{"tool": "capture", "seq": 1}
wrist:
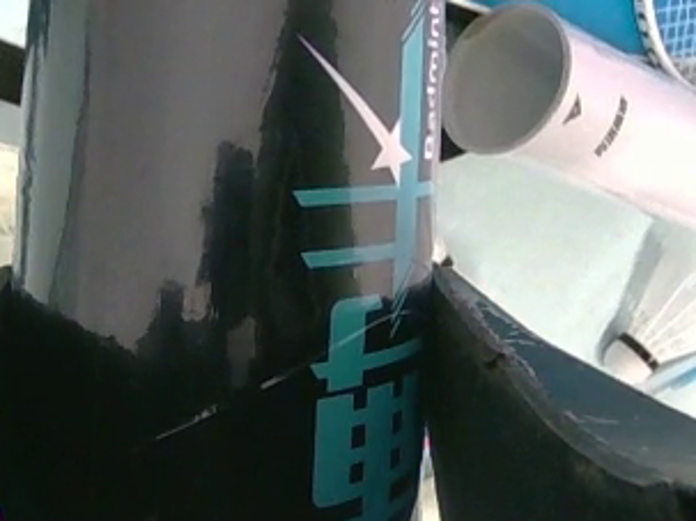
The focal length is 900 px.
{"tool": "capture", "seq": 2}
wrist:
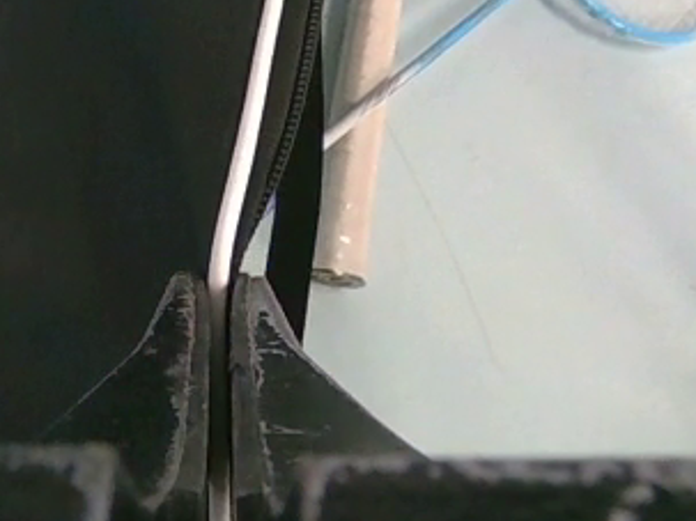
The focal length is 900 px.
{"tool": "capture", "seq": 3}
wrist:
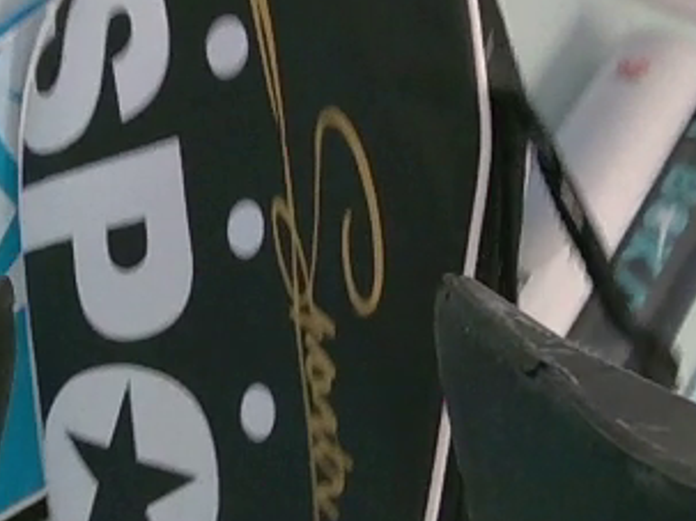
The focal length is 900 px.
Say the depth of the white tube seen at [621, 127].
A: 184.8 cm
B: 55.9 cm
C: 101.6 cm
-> B
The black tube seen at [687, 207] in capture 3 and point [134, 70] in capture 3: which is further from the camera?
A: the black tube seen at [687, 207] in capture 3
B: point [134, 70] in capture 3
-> A
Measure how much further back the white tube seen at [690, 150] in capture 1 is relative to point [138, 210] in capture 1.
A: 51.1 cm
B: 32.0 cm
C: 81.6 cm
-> B
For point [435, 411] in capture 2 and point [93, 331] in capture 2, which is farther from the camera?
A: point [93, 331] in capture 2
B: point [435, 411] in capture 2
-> B
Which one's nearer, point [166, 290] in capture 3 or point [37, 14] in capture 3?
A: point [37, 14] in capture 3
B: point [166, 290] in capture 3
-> B
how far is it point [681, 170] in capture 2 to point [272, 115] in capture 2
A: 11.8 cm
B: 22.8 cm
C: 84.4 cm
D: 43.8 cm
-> D
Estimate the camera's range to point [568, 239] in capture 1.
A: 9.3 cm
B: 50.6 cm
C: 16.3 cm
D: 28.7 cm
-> B
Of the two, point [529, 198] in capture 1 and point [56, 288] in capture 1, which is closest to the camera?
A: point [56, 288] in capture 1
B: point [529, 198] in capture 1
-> A
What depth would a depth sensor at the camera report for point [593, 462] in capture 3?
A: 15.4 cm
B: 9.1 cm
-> B
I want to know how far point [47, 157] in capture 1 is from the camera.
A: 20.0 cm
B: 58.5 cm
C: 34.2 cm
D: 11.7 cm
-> D
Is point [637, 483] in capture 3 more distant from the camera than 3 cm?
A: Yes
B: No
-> A
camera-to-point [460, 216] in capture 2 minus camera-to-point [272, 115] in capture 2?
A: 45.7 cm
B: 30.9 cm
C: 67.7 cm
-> B
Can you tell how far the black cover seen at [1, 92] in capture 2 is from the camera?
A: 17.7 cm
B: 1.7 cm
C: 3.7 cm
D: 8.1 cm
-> A
